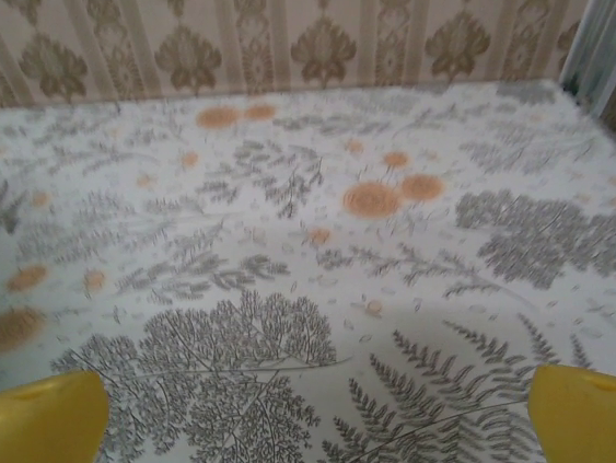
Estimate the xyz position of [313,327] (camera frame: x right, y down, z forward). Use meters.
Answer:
(0.003, 0.054, 0.241)

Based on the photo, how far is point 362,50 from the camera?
1.459 ft

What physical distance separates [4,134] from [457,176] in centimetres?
41.0

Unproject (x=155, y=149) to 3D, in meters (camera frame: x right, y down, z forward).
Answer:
(-0.132, -0.071, 0.371)

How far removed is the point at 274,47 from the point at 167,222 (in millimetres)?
236

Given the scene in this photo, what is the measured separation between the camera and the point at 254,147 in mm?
367

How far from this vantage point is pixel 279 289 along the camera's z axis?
0.26m

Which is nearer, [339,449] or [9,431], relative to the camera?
[9,431]

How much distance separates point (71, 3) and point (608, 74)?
536 mm

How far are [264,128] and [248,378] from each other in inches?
9.34

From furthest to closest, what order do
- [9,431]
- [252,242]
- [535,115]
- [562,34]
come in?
[562,34] → [535,115] → [252,242] → [9,431]

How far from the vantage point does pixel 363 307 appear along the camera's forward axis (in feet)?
0.82

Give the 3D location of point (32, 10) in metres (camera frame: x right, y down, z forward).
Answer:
(-0.264, -0.212, 0.405)

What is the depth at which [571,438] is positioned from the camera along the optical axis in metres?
0.08

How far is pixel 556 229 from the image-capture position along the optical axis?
28.5 centimetres

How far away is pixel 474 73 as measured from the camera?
46.5 centimetres

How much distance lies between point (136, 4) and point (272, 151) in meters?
0.21

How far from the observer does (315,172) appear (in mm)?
340

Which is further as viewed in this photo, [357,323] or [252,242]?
[252,242]

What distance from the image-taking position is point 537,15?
424 mm

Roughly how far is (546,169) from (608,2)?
0.21 m

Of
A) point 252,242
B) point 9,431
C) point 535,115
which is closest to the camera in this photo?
point 9,431
